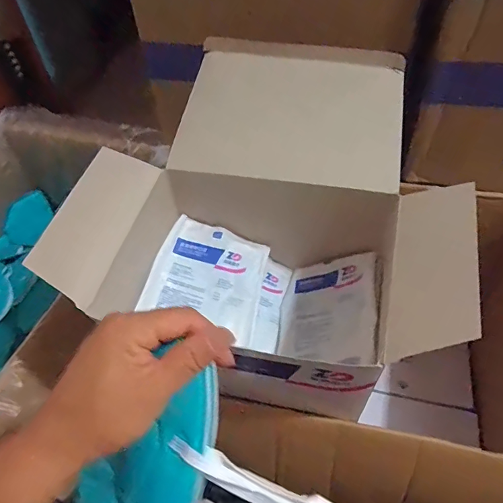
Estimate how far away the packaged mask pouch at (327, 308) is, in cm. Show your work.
Edge pixels: (353, 254), (353, 365)
Real size ≈ 13.4 cm
Apparent size = 365 - 254 = 111 px
Focal length ≈ 420 px
Distance from the camera = focal length × real size / apparent size = 420 × 13.4 / 111 = 50.7 cm
